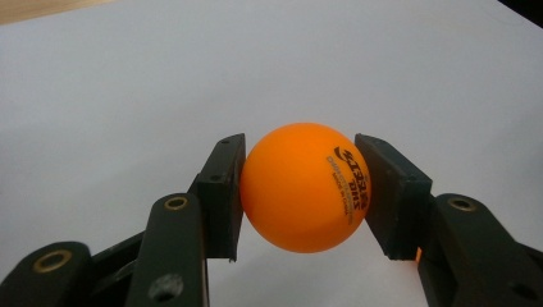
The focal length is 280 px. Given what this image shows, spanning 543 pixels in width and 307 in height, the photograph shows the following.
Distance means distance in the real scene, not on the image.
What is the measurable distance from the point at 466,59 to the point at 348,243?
0.258 meters

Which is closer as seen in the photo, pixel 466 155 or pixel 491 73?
pixel 466 155

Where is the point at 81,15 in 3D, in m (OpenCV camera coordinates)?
(-0.172, -0.125, 0.249)

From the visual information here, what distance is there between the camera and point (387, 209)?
0.080 m

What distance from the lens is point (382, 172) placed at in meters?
0.085

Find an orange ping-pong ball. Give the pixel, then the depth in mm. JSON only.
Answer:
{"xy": [300, 187], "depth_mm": 79}

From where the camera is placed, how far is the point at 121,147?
7.45 inches

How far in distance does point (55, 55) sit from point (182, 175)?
0.152 metres

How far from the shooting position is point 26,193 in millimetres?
165

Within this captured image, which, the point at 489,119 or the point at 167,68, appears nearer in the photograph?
the point at 167,68

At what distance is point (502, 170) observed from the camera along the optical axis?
228mm

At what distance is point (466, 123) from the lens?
0.250m

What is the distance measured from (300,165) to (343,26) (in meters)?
0.268

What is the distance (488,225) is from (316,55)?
233 millimetres

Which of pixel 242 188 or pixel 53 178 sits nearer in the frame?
pixel 242 188

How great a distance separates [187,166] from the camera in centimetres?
18.9

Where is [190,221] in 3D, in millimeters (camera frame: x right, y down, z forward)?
(-19, 16, 65)

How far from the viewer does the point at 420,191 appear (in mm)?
74
